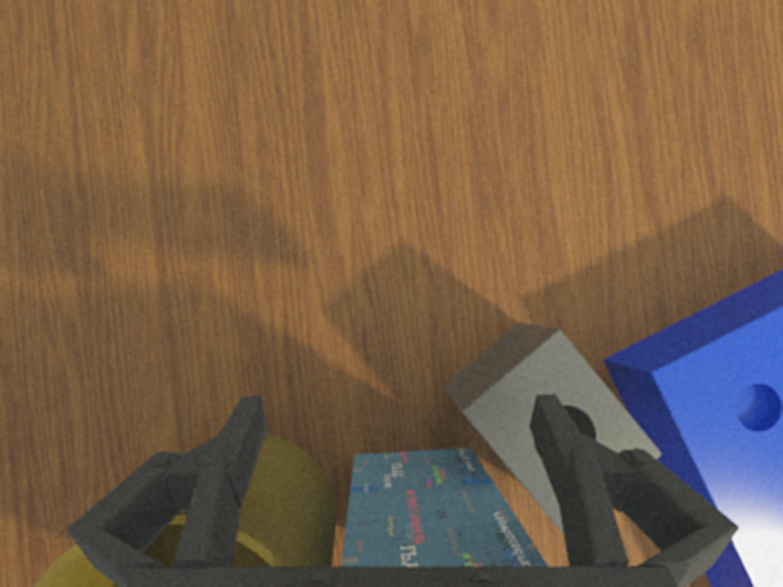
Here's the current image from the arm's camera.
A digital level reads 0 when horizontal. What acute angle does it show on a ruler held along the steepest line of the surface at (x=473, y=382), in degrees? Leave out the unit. 90
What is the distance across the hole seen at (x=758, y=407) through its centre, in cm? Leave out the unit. 2.2
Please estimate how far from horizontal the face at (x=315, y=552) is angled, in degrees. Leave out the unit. 88
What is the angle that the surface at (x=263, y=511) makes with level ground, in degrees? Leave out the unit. 88
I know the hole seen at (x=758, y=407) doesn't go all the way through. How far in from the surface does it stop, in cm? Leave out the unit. 0.6
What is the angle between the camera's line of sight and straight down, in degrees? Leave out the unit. 2
